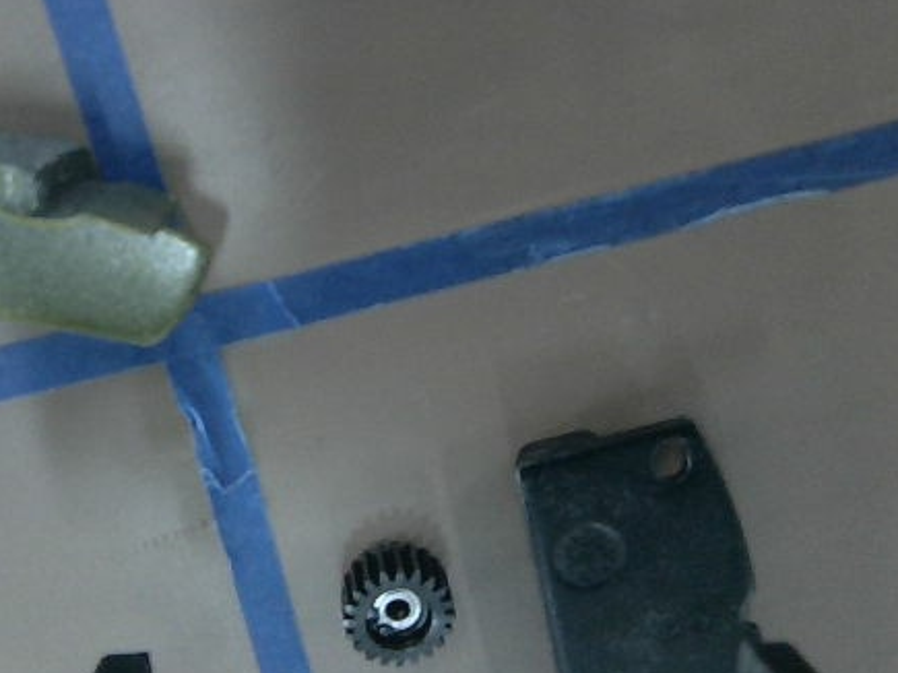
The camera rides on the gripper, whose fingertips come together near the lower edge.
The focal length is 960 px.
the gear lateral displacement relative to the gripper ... left 6 mm
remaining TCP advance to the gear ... 28 mm
